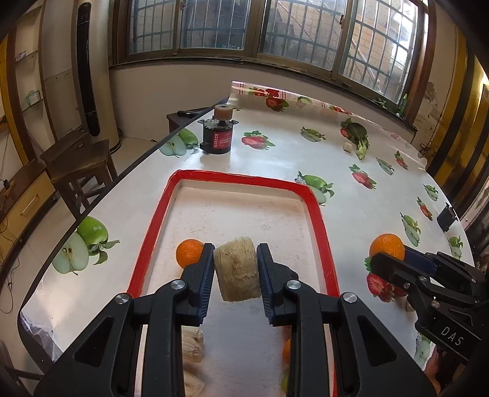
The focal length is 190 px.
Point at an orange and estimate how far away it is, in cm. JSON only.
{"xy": [189, 250], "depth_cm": 17.4}
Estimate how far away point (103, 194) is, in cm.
22.6
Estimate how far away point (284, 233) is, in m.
0.241
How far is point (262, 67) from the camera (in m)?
1.059
